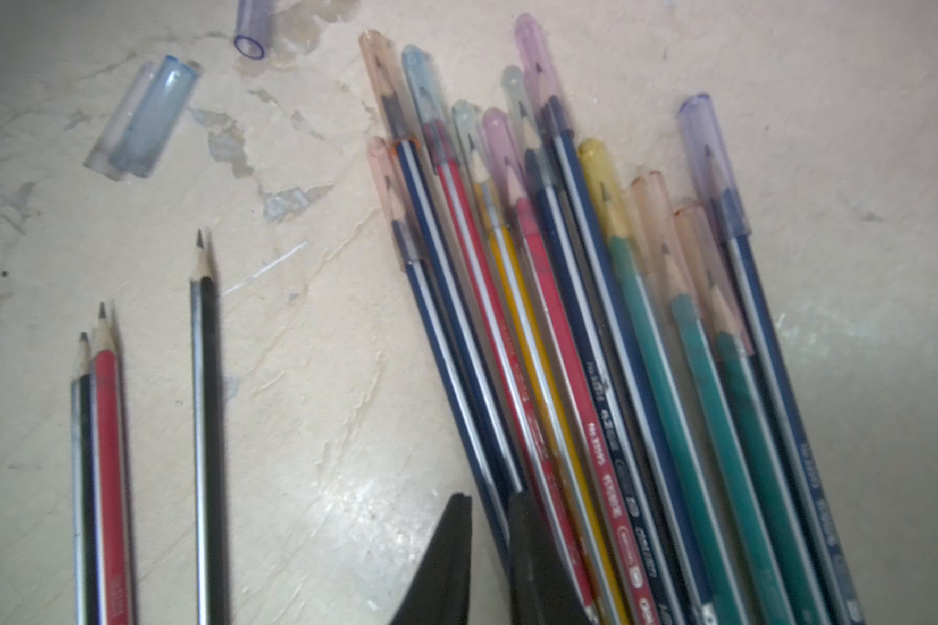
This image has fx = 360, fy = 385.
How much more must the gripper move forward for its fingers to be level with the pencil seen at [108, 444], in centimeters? 3.0cm
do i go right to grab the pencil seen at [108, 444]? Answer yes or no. no
